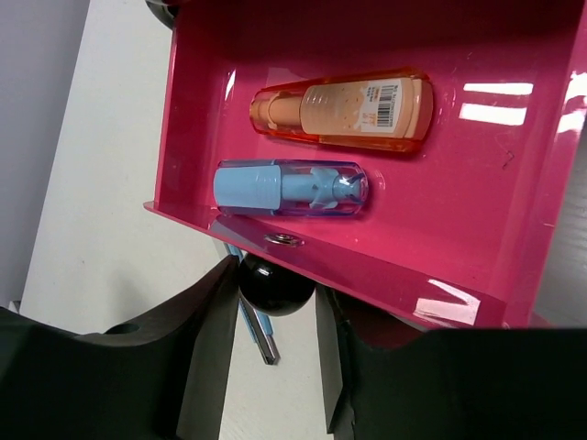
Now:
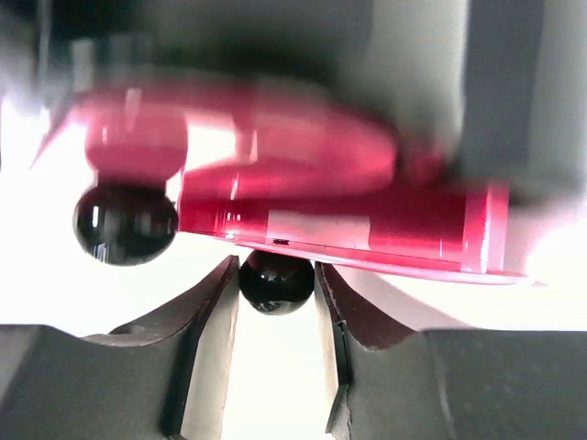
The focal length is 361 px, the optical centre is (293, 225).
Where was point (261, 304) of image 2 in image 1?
moved
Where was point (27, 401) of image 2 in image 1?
on the gripper
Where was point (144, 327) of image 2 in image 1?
on the gripper
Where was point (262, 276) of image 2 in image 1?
moved
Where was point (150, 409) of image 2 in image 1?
on the gripper
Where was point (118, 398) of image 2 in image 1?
on the gripper
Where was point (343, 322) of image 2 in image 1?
on the gripper
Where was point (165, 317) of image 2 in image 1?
on the gripper
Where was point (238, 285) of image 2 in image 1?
on the gripper
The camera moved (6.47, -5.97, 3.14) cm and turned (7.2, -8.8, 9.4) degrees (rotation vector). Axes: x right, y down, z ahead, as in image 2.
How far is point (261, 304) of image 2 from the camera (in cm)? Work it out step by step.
In image 1: it moved, so can't triangulate
Depth by eye ~ 13.7 cm
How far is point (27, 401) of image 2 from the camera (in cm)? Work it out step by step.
In image 1: it moves with the camera, so can't triangulate
Depth by eye ~ 3.4 cm
